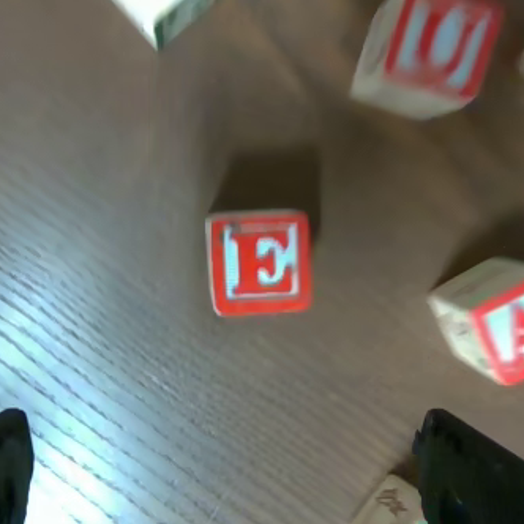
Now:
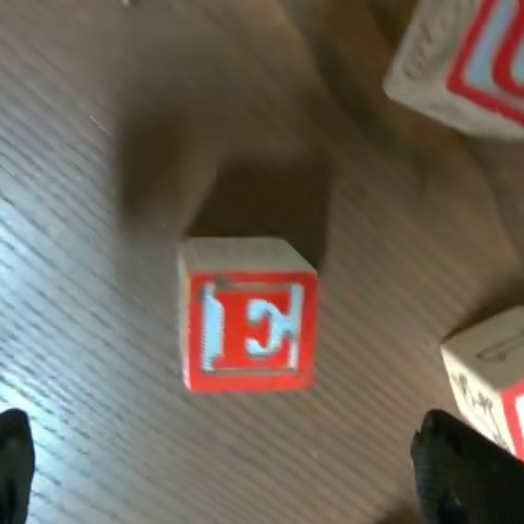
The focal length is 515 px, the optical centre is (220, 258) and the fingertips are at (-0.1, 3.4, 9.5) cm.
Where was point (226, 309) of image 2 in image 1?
[240, 246]
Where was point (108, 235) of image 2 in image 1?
[150, 217]
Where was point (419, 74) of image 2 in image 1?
[368, 72]
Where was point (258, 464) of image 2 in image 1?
[282, 407]
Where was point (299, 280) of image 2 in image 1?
[294, 221]
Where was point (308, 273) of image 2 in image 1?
[301, 216]
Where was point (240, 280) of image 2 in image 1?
[249, 223]
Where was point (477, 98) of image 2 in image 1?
[410, 80]
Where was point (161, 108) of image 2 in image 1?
[184, 119]
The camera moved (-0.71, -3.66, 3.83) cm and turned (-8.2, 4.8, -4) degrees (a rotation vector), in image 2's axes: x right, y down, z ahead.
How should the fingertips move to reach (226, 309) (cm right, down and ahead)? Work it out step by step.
In image 1: (240, 246)
Lens distortion: small
Corrected for the turn = (240, 246) rotated by (8.2, -4.8, 4) degrees = (200, 171)
Parallax in y = 171 - 309 = -138 px
Pixels from centre = 171 - 258 = -87 px
Depth = (focal length · move down - pixels from centre · move ahead) / parallax = (515 · (-3.66) - (-87) · 3.83) / (-138) = (-1884.9 - (-333.21)) / (-138) = -1551.69 / (-138) = 11.2 cm
Right of the camera = (x - centre x) · depth / focal length = (226 - 220) · 11.2 / 515 = 0.1 cm
Down from the camera = (y - centre y) · depth / focal length = (309 - 258) · 11.2 / 515 = 1.1 cm
From the fingertips = (right, down, depth) - fingertips = (0.1, 1.1, 11.2) - (-0.1, 3.4, 9.5) = (0.2, -2.3, 1.7) cm
Would the fingertips close on that exact spot? no
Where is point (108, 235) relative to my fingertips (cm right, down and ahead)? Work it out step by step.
In image 1: (150, 217)
Lens distortion: small
Corrected for the turn = (150, 217) rotated by (8.2, -4.8, 4) degrees = (109, 134)
Parallax in y = 134 - 235 = -101 px
Pixels from centre = 134 - 258 = -124 px
Depth = (focal length · move down - pixels from centre · move ahead) / parallax = (515 · (-3.66) - (-124) · 3.83) / (-101) = (-1884.9 - (-474.92)) / (-101) = -1409.98 / (-101) = 14.0 cm
Right of the camera = (x - centre x) · depth / focal length = (108 - 220) · 14.0 / 515 = -3.0 cm
Down from the camera = (y - centre y) · depth / focal length = (235 - 258) · 14.0 / 515 = -0.6 cm
From the fingertips = (right, down, depth) - fingertips = (-3.0, -0.6, 14.0) - (-0.1, 3.4, 9.5) = (-2.9, -4.0, 4.5) cm
Would the fingertips close on that exact spot? no
